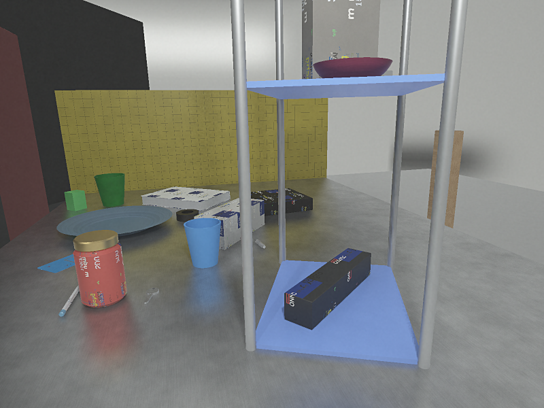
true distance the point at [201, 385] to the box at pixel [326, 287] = 19.1 cm
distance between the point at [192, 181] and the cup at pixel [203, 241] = 82.7 cm
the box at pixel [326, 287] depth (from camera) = 45.7 cm
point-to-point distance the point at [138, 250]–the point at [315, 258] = 36.7 cm
